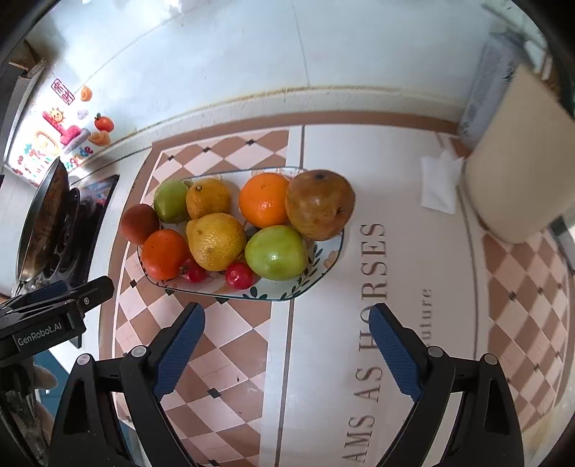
Q1. Tell me how wide the green apple at [276, 253] is. (Unit: centimeters) Round it. Format: JSON
A1. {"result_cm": 6}

Q2. For the brown pear, is its width over 11 centimetres? Format: JSON
A2. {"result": false}

Q3. What's the as-the-crow-flies distance from the orange at [164, 250] to the green apple at [276, 253]? (Unit: centimeters) Round it. Format: JSON
A3. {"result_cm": 13}

Q4. How much distance separates the camera from the white napkin? (Unit: centimeters) Round it. Format: JSON
A4. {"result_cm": 23}

